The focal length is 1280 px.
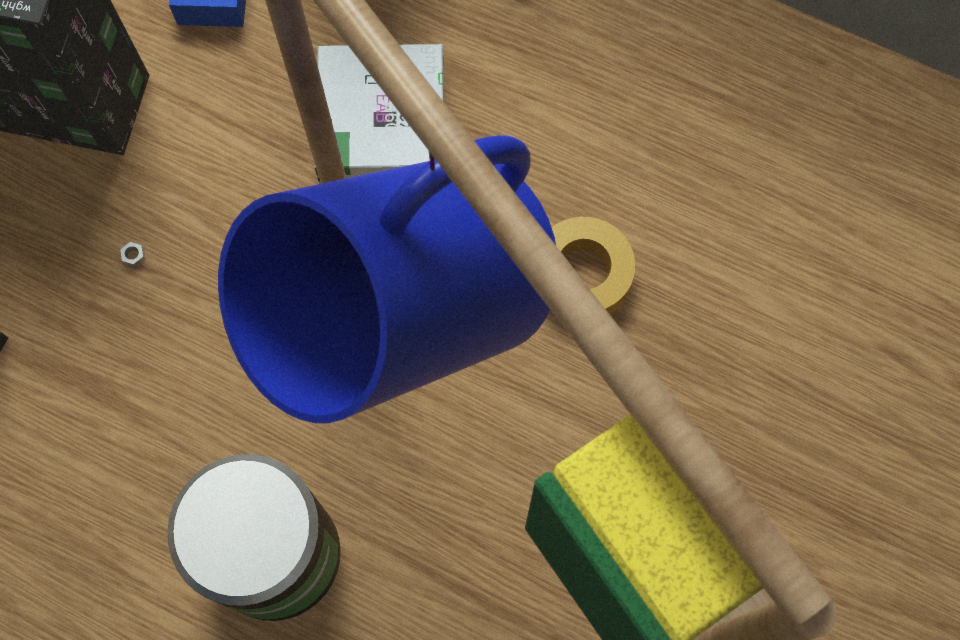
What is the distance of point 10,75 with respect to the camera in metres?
0.72

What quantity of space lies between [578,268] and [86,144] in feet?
1.04

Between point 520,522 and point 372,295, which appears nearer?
point 372,295

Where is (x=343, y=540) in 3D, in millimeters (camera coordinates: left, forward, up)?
(78, 730, -126)

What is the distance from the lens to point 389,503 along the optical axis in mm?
736

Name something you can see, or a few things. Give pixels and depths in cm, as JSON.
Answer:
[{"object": "mug", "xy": [415, 271], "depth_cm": 43.6}]

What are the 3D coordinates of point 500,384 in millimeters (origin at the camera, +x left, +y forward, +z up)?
(-12, 757, -38)

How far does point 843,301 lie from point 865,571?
16.1 cm

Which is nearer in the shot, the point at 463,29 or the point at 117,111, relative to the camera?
the point at 117,111

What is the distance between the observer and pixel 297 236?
49.1cm

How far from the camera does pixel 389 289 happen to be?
0.42m

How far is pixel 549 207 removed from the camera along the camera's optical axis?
791 mm

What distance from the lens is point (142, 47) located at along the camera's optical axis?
0.82 m

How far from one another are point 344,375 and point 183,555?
182 millimetres

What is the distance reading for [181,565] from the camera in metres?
0.62

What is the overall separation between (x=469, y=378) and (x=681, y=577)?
41.0 cm

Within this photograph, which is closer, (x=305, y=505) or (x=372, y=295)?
(x=372, y=295)

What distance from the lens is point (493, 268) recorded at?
0.47 meters
